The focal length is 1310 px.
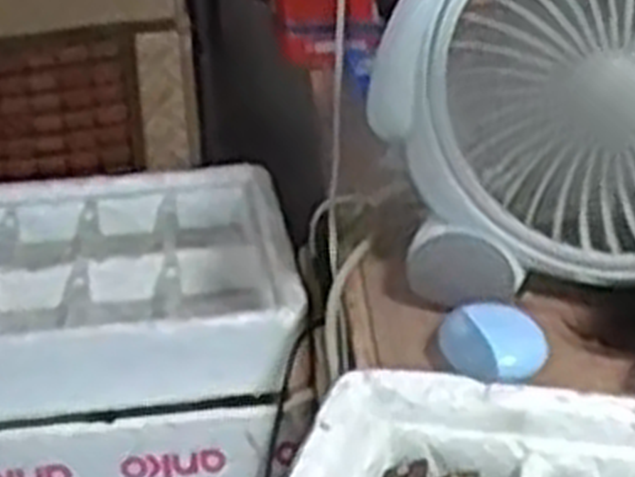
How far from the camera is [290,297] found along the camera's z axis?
85.7 centimetres

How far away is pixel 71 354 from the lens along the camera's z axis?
823 mm

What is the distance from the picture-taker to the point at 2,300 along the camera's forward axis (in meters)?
0.976

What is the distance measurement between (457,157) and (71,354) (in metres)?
0.279

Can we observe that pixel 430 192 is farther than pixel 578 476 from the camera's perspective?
Yes

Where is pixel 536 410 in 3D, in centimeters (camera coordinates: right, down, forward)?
(9.2, 7.2, 55.0)

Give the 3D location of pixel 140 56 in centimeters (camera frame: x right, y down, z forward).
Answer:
(-16.4, -16.9, 122.0)

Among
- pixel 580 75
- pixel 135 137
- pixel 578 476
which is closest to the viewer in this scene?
pixel 578 476

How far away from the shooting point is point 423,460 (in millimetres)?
560

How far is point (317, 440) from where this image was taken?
20.98 inches

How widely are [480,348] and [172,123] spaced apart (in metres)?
0.640

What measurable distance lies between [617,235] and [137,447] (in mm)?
324

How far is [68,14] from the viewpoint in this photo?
4.051ft

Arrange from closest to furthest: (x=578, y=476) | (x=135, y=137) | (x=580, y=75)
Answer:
(x=578, y=476) < (x=580, y=75) < (x=135, y=137)

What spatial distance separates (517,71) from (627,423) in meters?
0.230

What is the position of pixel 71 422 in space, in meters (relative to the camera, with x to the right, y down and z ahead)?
(-0.150, 0.112, 0.808)

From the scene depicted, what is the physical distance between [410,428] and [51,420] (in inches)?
12.52

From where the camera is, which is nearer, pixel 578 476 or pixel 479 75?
pixel 578 476

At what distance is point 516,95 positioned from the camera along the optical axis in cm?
70.5

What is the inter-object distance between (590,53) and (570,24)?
0.061ft

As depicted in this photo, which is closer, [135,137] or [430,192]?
[430,192]

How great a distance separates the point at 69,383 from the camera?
82.3 centimetres

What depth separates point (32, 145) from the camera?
123.4 cm
